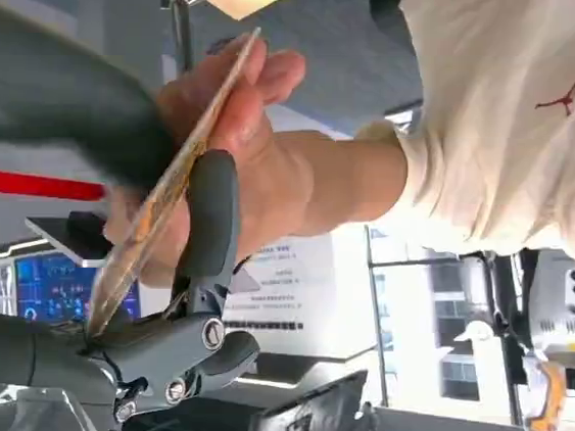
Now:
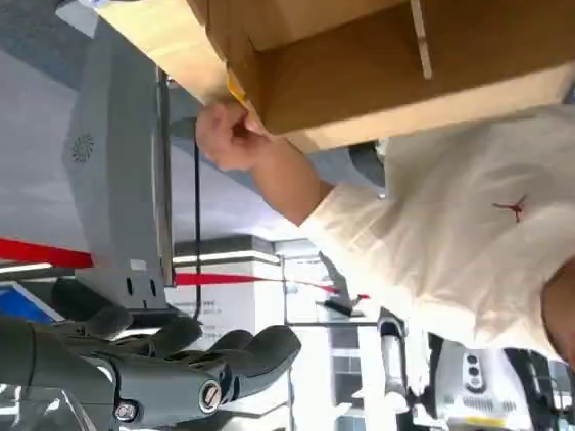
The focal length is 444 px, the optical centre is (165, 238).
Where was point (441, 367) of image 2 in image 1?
[536, 287]
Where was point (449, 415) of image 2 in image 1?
[548, 343]
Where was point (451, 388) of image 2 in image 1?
[550, 312]
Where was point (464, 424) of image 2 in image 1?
[568, 353]
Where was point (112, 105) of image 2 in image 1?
[111, 23]
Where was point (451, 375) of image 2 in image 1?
[550, 296]
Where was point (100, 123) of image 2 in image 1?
[99, 44]
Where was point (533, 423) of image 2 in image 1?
out of view
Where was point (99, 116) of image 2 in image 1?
[98, 37]
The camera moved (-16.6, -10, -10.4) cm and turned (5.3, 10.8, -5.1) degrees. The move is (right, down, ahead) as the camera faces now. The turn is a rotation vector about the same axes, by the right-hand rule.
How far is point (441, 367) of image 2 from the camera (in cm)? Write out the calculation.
Match in image 1: (536, 287)
Lens distortion: small
With the camera's turn undone = (536, 287) rotated by (-5.3, -10.8, 5.1) degrees = (410, 347)
Parallax in x = 410 - 441 = -31 px
Pixels from centre = 410 - 165 = 245 px
Depth = (focal length * move right - pixels from centre * move ahead) / parallax = (444 * (-16.6) - 245 * (-10.4)) / (-31) = (-7370.4 - (-2548)) / (-31) = -4822.4 / (-31) = 155.6 cm
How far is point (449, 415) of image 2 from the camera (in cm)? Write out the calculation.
Match in image 1: (548, 343)
Lens distortion: small
With the camera's turn undone = (548, 343) rotated by (-5.3, -10.8, 5.1) degrees = (418, 398)
Parallax in x = 418 - 449 = -31 px
Pixels from centre = 418 - 165 = 253 px
Depth = (focal length * move right - pixels from centre * move ahead) / parallax = (444 * (-16.6) - 253 * (-10.4)) / (-31) = (-7370.4 - (-2631.2)) / (-31) = -4739.2 / (-31) = 152.9 cm
